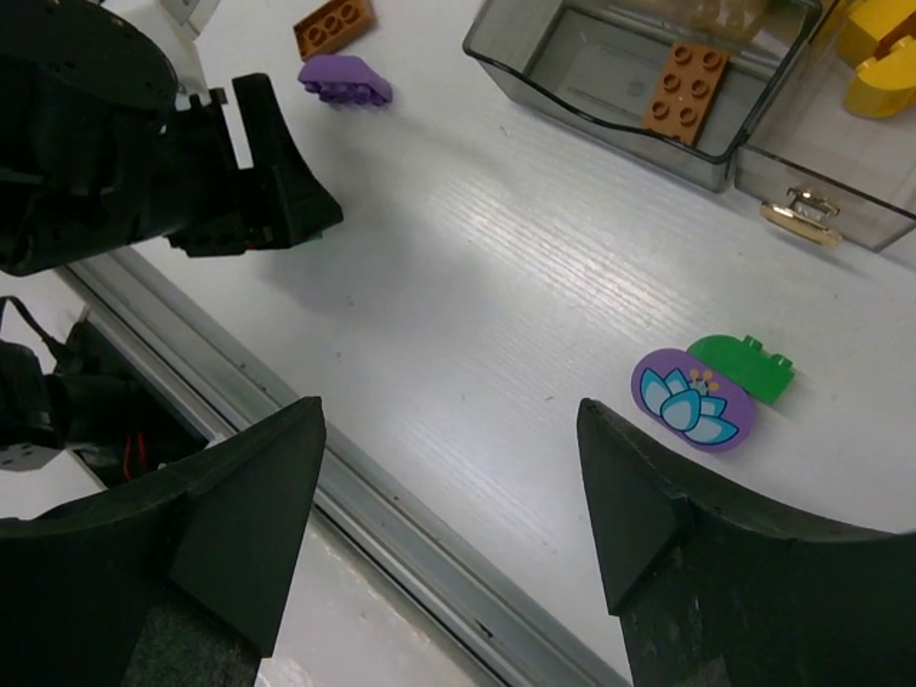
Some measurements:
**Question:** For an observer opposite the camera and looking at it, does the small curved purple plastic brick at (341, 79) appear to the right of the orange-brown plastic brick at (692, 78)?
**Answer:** yes

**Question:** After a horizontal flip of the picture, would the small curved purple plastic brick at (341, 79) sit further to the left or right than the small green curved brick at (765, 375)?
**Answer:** right

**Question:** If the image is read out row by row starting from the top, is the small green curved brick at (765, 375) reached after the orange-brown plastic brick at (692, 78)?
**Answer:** yes

